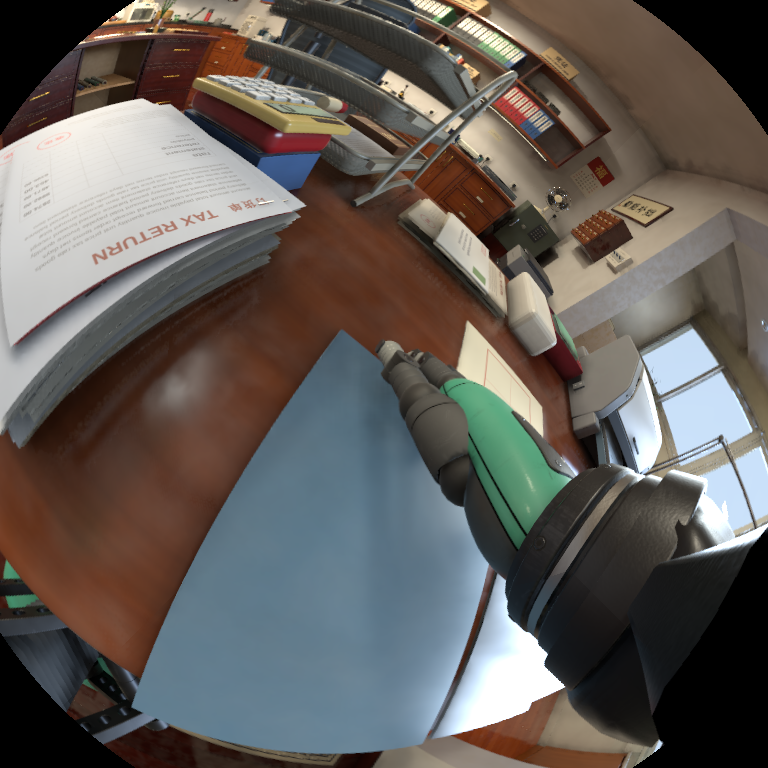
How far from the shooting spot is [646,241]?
1.14 m

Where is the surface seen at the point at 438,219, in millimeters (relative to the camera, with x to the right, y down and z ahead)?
(94, -285, 413)

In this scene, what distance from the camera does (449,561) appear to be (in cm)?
17.7

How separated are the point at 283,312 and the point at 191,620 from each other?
0.656 ft

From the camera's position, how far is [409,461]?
7.62 inches

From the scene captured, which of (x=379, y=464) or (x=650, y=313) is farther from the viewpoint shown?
(x=650, y=313)

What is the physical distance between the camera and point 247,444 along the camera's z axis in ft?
0.45

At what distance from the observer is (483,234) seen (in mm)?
2521

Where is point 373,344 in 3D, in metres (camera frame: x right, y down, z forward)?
(-0.009, -0.032, 0.225)

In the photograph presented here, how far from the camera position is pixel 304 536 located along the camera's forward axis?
13.0cm

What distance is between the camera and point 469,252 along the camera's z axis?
0.40 meters

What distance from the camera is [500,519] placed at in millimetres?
67

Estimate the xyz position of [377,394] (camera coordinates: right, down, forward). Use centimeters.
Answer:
(-0.5, 0.8, 20.1)

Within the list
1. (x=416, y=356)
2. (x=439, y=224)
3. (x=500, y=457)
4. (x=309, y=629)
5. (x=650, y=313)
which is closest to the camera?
(x=500, y=457)

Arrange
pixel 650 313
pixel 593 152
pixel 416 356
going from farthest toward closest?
1. pixel 650 313
2. pixel 593 152
3. pixel 416 356

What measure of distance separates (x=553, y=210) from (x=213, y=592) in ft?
11.32

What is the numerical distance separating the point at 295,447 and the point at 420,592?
132 mm

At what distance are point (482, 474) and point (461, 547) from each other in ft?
0.50

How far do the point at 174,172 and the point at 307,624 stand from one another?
0.896 ft

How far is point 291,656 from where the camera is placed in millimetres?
90

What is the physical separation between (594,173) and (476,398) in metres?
3.42

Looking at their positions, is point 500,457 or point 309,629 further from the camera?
point 309,629
